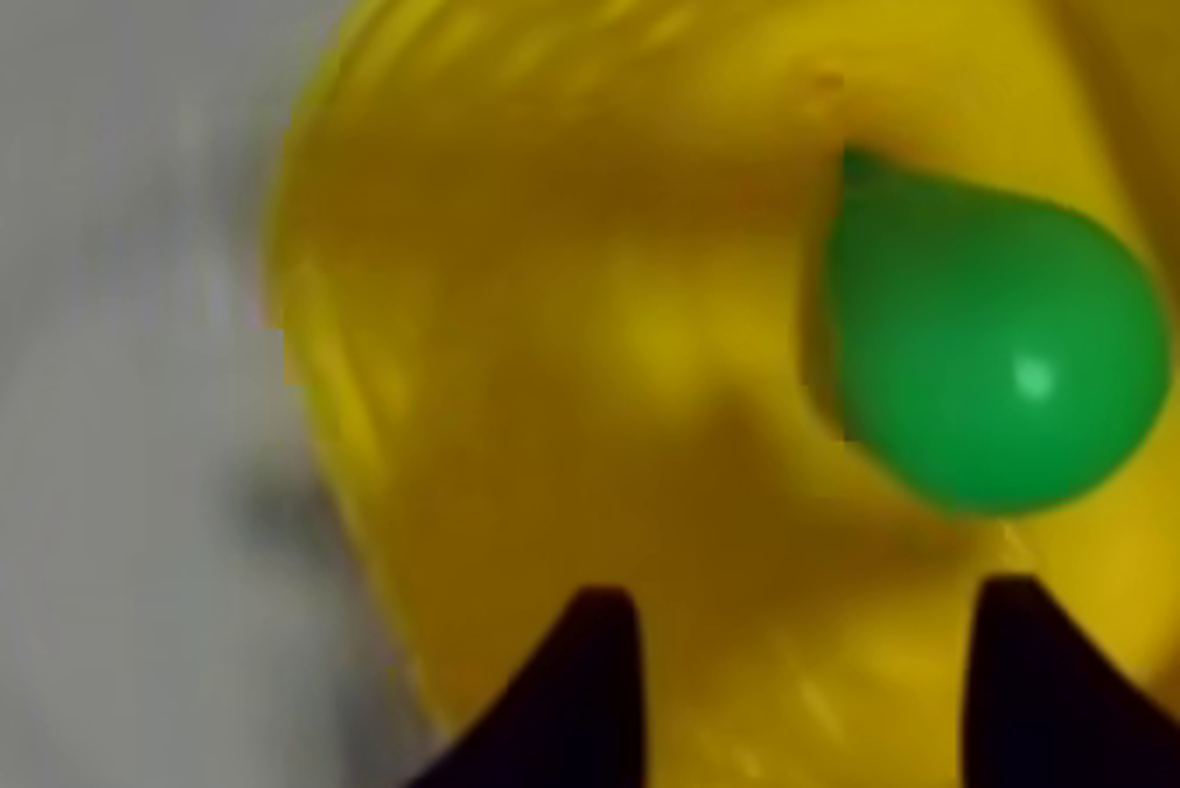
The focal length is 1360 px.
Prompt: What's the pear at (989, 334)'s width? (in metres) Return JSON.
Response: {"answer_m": 0.072}

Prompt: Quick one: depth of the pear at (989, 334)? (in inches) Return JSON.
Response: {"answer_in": 9.7}

